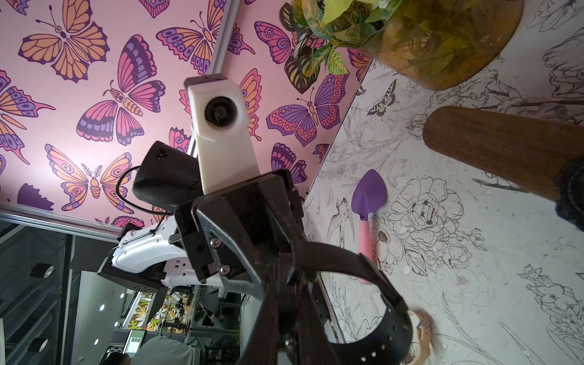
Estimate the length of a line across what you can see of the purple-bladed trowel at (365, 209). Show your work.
Actual size ≈ 14.6 cm
Edges: (358, 243), (375, 170)
Size in the image = √((375 − 358)² + (243 − 170)²) = 75 px
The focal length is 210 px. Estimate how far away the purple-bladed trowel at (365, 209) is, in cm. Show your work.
Depth = focal length × actual size / size in the image = 210 × 14.6 / 75 = 40.9 cm
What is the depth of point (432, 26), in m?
0.262
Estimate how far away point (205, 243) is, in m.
0.165
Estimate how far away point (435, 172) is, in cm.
31.5
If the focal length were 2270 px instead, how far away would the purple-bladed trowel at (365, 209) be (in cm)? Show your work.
Depth = focal length × actual size / size in the image = 2270 × 14.6 / 75 = 441.9 cm
